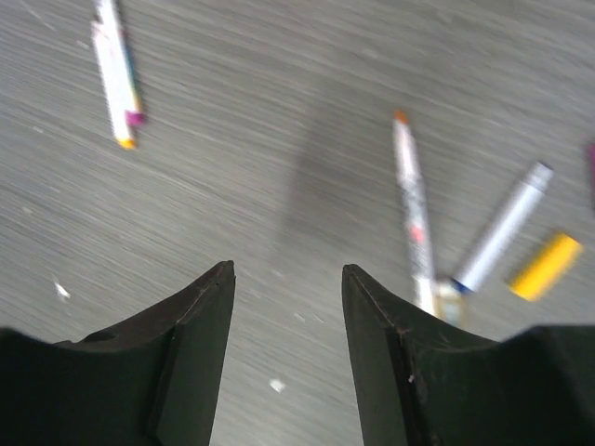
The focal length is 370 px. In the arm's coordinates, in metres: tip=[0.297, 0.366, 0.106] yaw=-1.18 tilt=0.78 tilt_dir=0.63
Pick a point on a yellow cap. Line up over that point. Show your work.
Yellow cap: pixel (552, 262)
Spot straight below the gripper: (321, 237)
Error right in the image ≈ 0.131 m
Error up in the image ≈ -0.008 m
Image right, in the arm's axes = (cos(yaw), sin(yaw)) = (cos(-1.18), sin(-1.18)) = (0.381, -0.925)
Image up, in the arm's axes = (-sin(yaw), cos(yaw)) = (0.925, 0.381)
Move = error right * image right + error up * image up = 0.131 * (0.381, -0.925) + (-0.008) * (0.925, 0.381) = (0.043, -0.124) m
Goal = tip + move = (0.297, 0.366) + (0.043, -0.124) = (0.340, 0.242) m
Length of the move = sqrt(0.043^2 + (-0.124)^2) = 0.131 m
Lined up before the move (within 0.02 m)? 0.131 >= 0.02, so no
